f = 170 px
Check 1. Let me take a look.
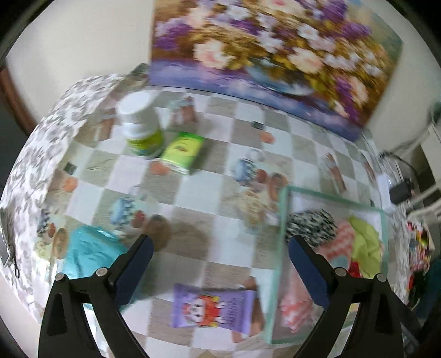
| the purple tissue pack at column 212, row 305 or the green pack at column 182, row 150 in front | The purple tissue pack |
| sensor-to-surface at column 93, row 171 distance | 9 inches |
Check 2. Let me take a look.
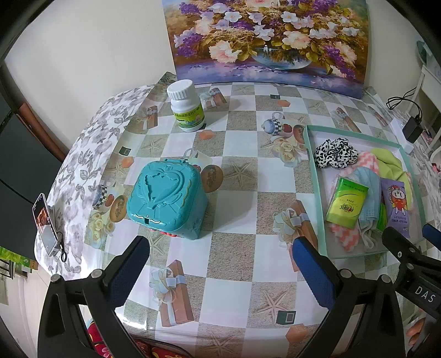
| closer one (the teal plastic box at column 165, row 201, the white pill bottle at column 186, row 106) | The teal plastic box |
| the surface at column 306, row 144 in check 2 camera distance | 11 inches |
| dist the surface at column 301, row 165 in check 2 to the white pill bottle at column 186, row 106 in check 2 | 9 inches |
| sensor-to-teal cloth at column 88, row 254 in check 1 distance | 4 inches |
